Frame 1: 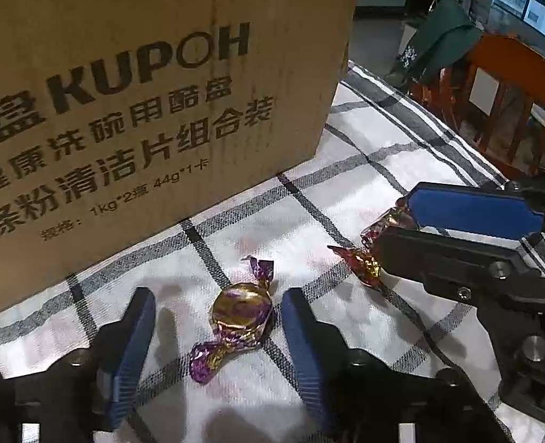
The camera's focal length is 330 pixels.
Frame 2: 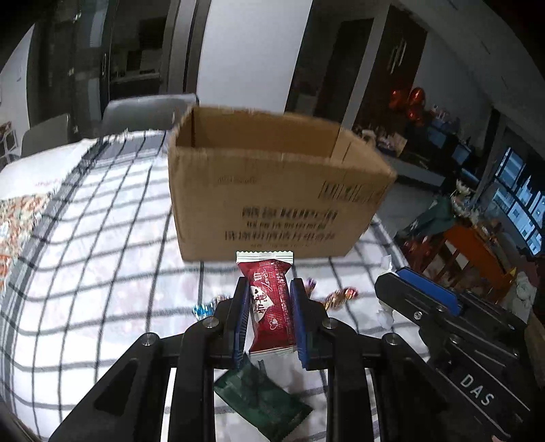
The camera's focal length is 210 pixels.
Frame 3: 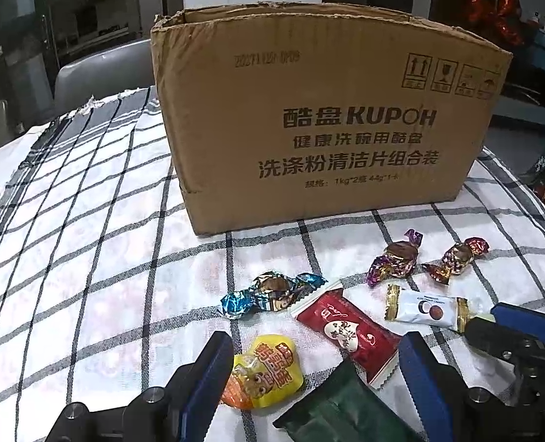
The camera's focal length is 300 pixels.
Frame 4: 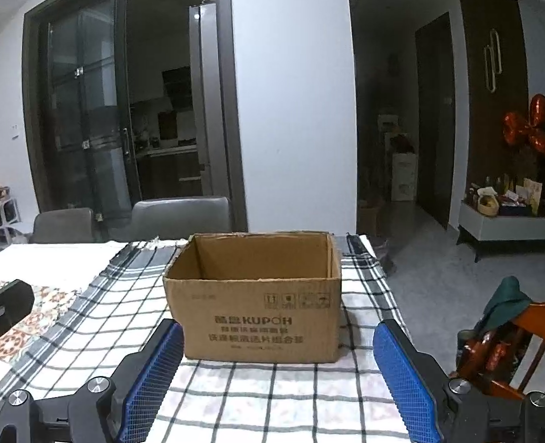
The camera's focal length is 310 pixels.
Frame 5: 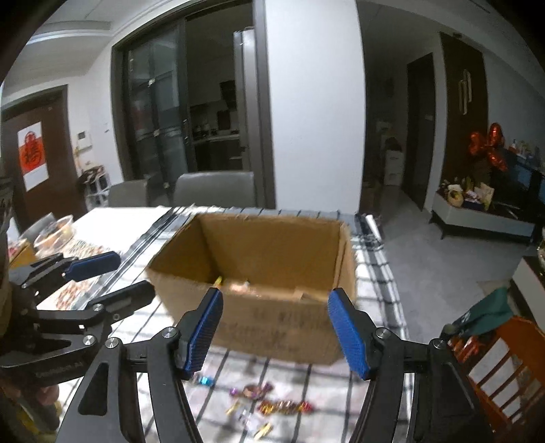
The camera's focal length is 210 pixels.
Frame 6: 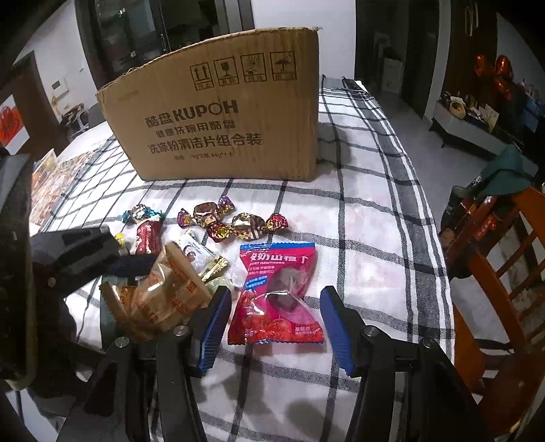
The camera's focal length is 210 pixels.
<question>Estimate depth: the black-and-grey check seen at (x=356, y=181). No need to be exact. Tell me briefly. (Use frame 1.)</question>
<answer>189 mm or so.</answer>
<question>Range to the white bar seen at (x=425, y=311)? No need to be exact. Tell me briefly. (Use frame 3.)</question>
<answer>It's about 158 mm away.</answer>
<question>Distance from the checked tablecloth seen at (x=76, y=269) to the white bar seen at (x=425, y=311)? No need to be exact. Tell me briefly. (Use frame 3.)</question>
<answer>I'd say 264 mm.</answer>
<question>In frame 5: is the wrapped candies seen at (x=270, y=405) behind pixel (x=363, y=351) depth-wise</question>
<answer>yes</answer>
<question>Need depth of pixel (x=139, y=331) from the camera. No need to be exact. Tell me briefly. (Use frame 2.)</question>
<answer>Roughly 172 mm from the viewpoint.</answer>
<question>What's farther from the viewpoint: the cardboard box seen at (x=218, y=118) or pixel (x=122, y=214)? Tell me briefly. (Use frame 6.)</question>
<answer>It would be pixel (x=122, y=214).</answer>
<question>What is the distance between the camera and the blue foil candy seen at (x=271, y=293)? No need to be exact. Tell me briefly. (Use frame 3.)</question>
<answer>169 mm, roughly.</answer>
